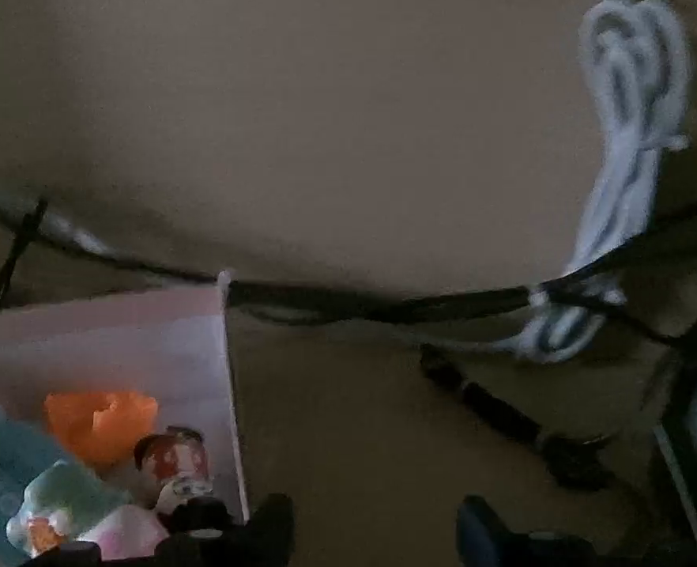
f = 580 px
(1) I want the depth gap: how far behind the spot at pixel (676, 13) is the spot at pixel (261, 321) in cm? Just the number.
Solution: 7.4
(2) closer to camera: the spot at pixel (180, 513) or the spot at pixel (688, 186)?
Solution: spot at pixel (180, 513)
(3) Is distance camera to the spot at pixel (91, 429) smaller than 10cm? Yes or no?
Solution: no
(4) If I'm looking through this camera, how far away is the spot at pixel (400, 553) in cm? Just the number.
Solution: 21.8
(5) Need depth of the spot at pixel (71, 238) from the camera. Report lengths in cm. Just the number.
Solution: 29.2
